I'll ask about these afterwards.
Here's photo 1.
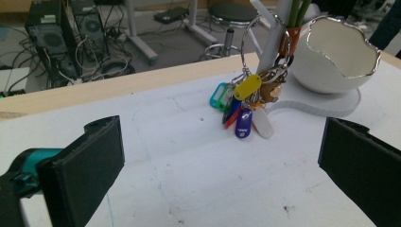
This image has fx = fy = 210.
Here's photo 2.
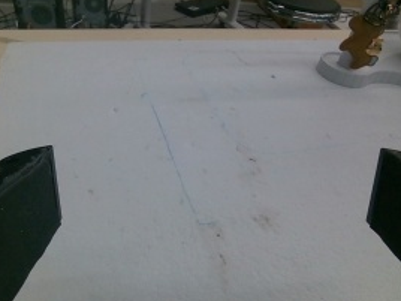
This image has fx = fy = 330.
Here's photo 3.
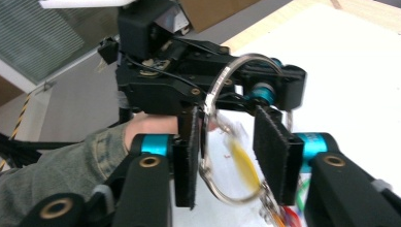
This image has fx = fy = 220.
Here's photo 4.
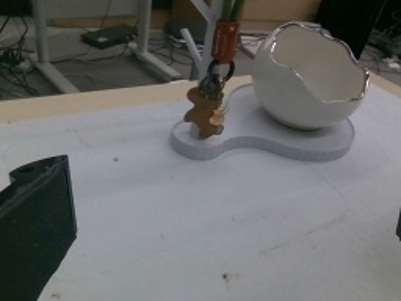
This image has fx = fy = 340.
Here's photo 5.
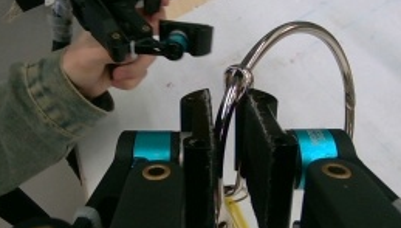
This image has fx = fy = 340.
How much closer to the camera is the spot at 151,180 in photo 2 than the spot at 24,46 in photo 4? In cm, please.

169.4 cm

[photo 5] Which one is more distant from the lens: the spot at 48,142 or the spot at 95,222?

The spot at 48,142

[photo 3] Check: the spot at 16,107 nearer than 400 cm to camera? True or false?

True

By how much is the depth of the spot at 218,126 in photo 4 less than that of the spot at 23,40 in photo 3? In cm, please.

194.2 cm

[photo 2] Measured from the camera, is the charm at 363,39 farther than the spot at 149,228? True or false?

True

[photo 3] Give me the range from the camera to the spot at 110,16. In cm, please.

238.4 cm

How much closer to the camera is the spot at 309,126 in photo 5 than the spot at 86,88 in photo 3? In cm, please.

178.0 cm

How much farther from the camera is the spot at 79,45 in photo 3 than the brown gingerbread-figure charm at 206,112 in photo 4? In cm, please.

216.0 cm

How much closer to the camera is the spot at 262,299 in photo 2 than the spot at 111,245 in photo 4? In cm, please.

7.8 cm

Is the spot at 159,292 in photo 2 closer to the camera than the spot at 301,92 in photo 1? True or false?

True

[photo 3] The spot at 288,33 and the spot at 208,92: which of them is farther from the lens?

The spot at 288,33

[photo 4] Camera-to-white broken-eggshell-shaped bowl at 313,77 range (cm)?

44.5 cm

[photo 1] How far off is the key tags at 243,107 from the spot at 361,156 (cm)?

23.3 cm

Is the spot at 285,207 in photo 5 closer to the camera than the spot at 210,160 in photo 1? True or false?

True

